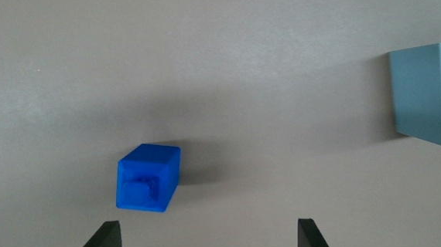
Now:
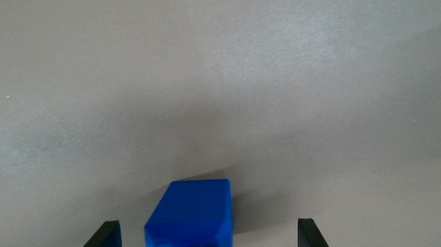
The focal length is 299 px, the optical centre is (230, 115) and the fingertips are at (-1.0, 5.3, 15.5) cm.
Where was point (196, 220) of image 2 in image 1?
[150, 163]
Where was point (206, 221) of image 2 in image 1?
[156, 164]
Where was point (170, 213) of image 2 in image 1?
[135, 158]
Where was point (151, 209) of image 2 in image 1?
[125, 154]
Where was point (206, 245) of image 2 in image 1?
[152, 176]
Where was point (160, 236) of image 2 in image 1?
[127, 168]
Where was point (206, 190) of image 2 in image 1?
[162, 151]
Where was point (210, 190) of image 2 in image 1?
[165, 151]
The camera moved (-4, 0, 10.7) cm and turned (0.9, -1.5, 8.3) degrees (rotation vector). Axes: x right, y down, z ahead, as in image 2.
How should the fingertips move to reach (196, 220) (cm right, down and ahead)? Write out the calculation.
Match in image 1: (150, 163)
Lens distortion: small
With the camera's turn undone = (150, 163) rotated by (-0.9, 1.5, -8.3) degrees = (166, 178)
Shift in y = 178 − 220 = -42 px
Pixels from centre = 178 − 115 = 63 px
Depth = (focal length × move down − pixels from centre × move ahead) ÷ shift = (299 × 0 − 63 × 10.7) ÷ (-42) = (0 − 674.1) ÷ (-42) = -674.1 ÷ (-42) = 16.1 cm
Right of the camera = (x − centre x) × depth ÷ focal length = (196 − 230) × 16.1 ÷ 299 = -1.8 cm
Down from the camera = (y − centre y) × depth ÷ focal length = (220 − 115) × 16.1 ÷ 299 = 5.7 cm
From the fingertips = (right, down, depth) − fingertips = (-1.8, 5.7, 16.1) − (-1.0, 5.3, 15.5) = (-0.8, 0.4, 0.6) cm
Between the fingers? yes
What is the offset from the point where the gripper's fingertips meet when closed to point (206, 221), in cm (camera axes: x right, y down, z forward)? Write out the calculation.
Match in image 1: (156, 164)
Lens distortion: small
With the camera's turn undone = (156, 164) rotated by (-0.9, 1.5, -8.3) degrees = (172, 178)
Shift in y = 178 − 221 = -43 px
Pixels from centre = 178 − 115 = 63 px
Depth = (focal length × move down − pixels from centre × move ahead) ÷ shift = (299 × 0 − 63 × 10.7) ÷ (-43) = (0 − 674.1) ÷ (-43) = -674.1 ÷ (-43) = 15.7 cm
Right of the camera = (x − centre x) × depth ÷ focal length = (206 − 230) × 15.7 ÷ 299 = -1.3 cm
Down from the camera = (y − centre y) × depth ÷ focal length = (221 − 115) × 15.7 ÷ 299 = 5.6 cm
From the fingertips = (right, down, depth) − fingertips = (-1.3, 5.6, 15.7) − (-1.0, 5.3, 15.5) = (-0.3, 0.3, 0.2) cm
Between the fingers? yes
